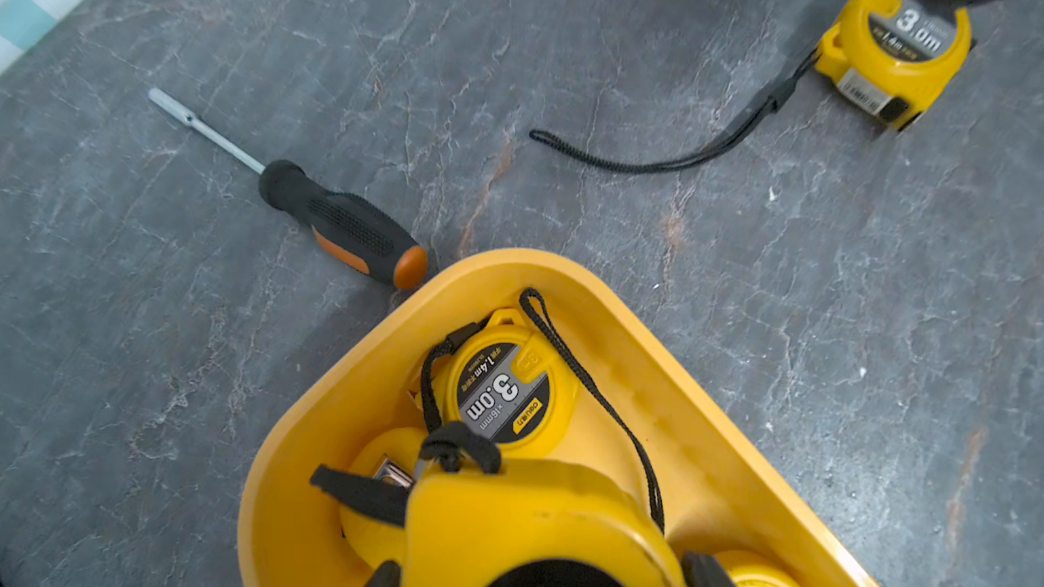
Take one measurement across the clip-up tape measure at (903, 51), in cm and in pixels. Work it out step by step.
True size ≈ 5.9 cm
Edge pixels: (844, 8), (947, 83)
Size in the image = √((947 - 844)² + (83 - 8)²) = 127 px
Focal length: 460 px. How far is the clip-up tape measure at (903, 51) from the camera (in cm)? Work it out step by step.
Depth = focal length × true size / size in the image = 460 × 5.9 / 127 = 21.4 cm
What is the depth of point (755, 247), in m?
0.236
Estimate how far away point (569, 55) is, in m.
0.262
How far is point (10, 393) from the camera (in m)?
0.244
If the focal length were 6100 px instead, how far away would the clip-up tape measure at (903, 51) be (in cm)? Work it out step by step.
Depth = focal length × true size / size in the image = 6100 × 5.9 / 127 = 283.4 cm
